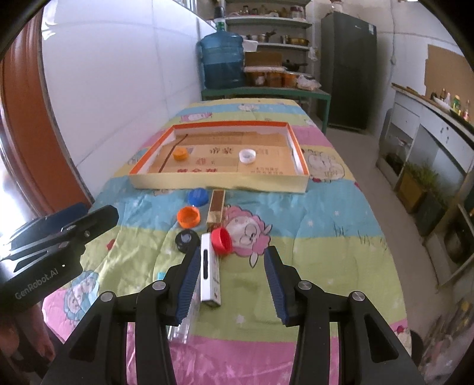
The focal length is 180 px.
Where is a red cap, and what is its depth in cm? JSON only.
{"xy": [221, 241], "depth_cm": 19.3}
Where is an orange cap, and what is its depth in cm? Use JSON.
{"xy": [188, 216], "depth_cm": 24.5}
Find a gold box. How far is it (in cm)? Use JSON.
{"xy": [217, 207], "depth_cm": 23.5}
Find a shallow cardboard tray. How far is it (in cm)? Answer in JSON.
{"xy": [219, 186], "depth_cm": 27.7}
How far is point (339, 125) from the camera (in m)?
1.78
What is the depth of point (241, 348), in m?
0.13
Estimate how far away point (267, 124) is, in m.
0.41
